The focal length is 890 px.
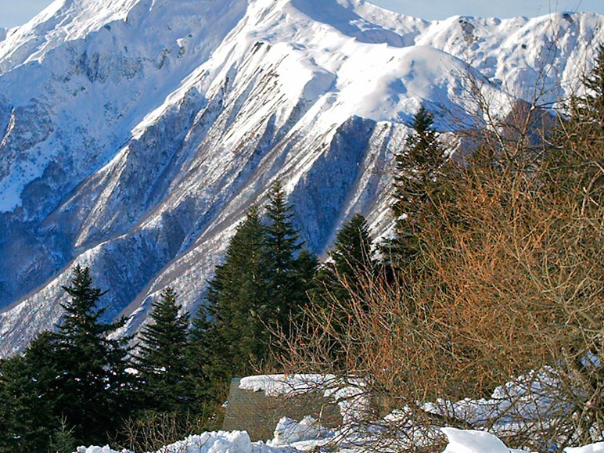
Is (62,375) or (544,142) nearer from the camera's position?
(544,142)

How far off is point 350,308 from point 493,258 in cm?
669

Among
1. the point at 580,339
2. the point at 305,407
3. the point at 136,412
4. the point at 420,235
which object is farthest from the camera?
the point at 136,412

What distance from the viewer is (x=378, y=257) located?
39757 millimetres

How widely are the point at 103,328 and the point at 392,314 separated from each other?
28.0 metres

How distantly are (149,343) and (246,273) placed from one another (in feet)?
22.1

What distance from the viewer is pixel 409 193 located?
31.2 m

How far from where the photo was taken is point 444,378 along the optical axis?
12.9 m

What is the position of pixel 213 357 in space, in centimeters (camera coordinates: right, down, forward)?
(-418, 615, 4138)

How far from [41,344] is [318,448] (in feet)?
89.0

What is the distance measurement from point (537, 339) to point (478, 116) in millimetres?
7887

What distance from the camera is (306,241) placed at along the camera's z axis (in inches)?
1899

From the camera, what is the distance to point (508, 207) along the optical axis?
14.3m

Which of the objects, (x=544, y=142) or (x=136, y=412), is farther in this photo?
(x=136, y=412)

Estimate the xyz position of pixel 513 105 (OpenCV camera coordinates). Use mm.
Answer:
(4302, -2462, 18677)

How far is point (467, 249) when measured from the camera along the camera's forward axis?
13696mm

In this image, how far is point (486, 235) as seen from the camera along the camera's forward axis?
13.5 m

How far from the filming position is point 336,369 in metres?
14.0

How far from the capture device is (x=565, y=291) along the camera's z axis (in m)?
11.9

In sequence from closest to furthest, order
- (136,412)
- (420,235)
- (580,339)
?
(580,339) → (420,235) → (136,412)

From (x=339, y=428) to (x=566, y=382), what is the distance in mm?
3425

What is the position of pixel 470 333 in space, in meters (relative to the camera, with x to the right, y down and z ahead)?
(2.41, 1.55, 12.91)

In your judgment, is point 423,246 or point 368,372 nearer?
point 368,372
